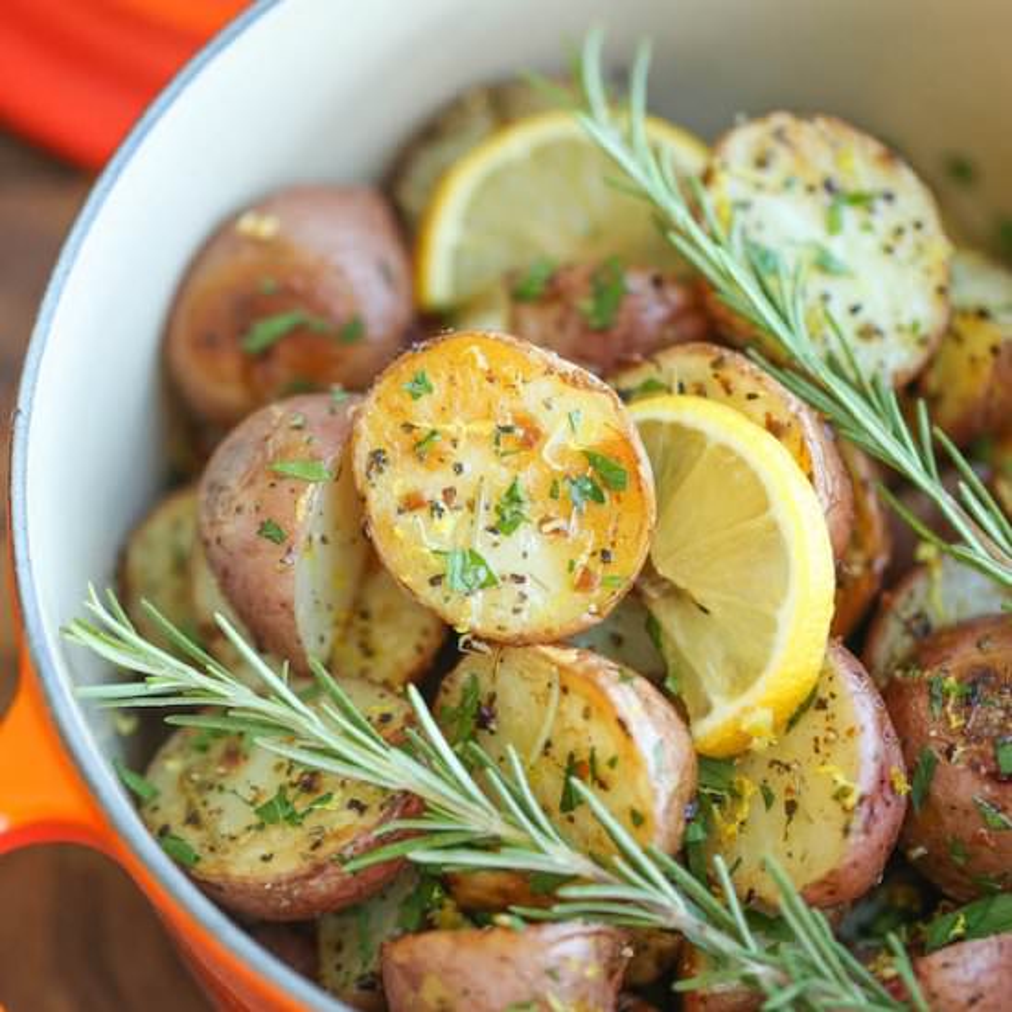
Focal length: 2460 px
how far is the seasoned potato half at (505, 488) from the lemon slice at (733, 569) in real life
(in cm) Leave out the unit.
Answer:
3.5
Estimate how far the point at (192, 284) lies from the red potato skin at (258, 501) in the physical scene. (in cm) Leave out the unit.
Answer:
6.6
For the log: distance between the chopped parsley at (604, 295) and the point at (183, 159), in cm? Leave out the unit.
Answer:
7.4
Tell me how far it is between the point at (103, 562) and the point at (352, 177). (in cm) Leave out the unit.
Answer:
9.1
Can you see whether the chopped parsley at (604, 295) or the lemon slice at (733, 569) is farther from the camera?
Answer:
chopped parsley
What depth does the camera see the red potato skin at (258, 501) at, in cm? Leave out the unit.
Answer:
37.2
